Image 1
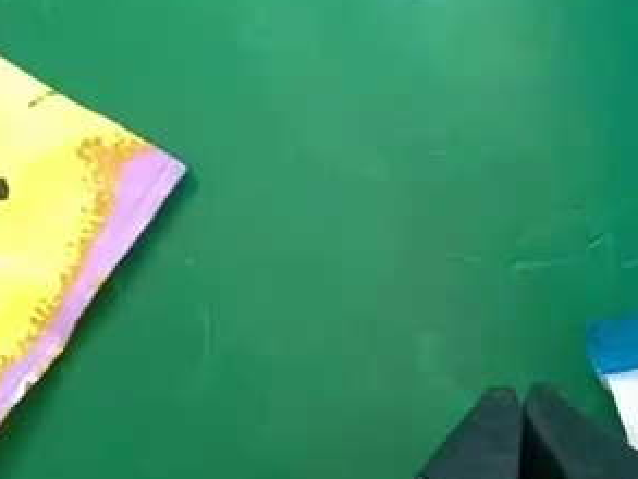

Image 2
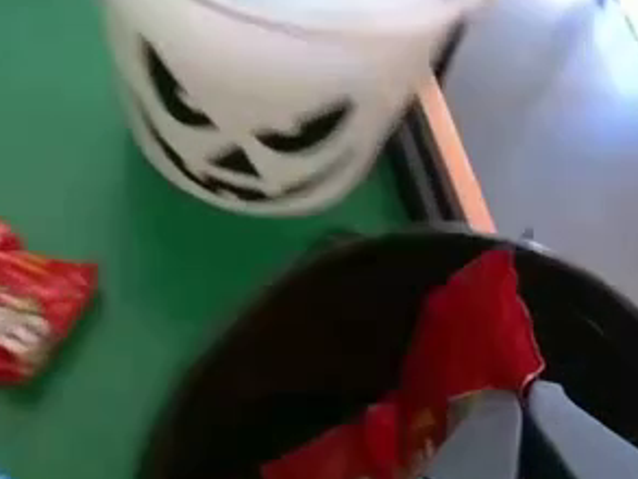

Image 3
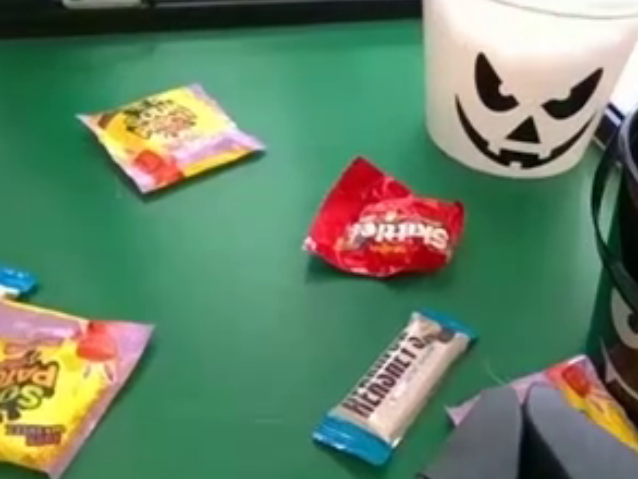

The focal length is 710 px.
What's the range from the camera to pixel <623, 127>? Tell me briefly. Around 0.276m.
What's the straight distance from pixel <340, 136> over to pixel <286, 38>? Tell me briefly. 0.141m or so.
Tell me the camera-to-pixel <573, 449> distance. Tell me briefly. Its depth is about 0.075m.
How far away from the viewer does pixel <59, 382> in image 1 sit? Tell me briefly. I'd say 0.152m.
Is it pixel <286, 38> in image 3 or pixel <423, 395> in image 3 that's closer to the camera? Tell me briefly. It's pixel <423, 395> in image 3.
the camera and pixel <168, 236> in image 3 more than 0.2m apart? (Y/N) Y
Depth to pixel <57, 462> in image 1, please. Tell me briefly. The depth is 0.147m.
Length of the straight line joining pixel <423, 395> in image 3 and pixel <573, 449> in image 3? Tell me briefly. roughly 0.238m
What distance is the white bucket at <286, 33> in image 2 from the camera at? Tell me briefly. I'd estimate 0.230m.
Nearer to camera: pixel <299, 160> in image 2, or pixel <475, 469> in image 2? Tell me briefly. pixel <475, 469> in image 2
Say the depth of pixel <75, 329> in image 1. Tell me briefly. The camera is 0.155m from pixel <75, 329> in image 1.
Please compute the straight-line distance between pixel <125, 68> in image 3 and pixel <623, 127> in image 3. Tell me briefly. I get 0.361m.
